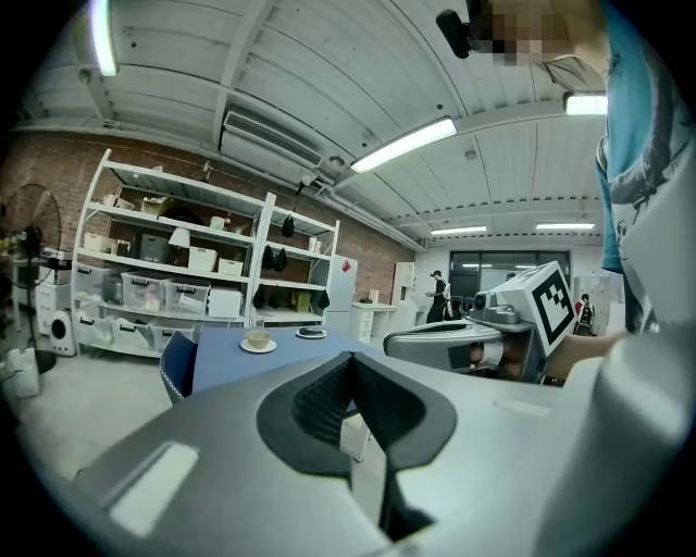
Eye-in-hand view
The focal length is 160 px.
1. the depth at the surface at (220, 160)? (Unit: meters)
1.60 m.
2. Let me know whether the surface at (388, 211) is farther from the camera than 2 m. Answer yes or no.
Yes.
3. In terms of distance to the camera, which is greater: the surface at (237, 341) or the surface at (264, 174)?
The surface at (264, 174).
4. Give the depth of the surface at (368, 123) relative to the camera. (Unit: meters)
1.43 m.
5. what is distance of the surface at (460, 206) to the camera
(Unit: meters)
2.74 m.
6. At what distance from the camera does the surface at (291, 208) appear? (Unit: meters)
2.45 m.
